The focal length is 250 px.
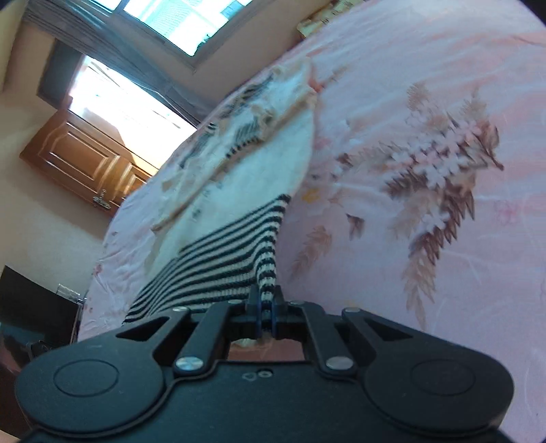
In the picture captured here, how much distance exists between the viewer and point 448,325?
4.26 inches

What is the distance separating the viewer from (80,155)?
73.97 inches

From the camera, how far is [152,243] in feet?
1.711

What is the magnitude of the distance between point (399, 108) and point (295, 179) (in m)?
0.132

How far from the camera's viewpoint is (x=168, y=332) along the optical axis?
0.240 ft

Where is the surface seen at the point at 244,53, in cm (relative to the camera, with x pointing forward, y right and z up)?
(160.5, -18.1, 138.2)

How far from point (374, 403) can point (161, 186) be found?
29.70 inches

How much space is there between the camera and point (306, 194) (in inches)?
9.74

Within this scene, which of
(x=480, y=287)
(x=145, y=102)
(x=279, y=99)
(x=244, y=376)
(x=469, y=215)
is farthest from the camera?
(x=145, y=102)

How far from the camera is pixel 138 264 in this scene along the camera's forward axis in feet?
1.781

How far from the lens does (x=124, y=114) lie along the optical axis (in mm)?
2430

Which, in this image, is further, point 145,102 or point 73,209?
point 145,102

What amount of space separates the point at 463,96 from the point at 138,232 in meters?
0.751

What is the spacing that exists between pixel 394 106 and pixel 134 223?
769mm

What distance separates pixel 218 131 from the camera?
51.1 centimetres

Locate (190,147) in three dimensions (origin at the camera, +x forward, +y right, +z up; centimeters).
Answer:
(65.3, -21.3, 23.5)

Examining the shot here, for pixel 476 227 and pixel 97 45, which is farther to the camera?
pixel 97 45

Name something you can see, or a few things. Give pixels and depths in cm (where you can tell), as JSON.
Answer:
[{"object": "wooden door", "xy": [85, 159], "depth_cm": 191.9}, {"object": "striped hem", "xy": [221, 259]}, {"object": "dark cabinet", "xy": [34, 313]}, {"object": "bedsheet", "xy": [426, 239], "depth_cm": 14.5}]
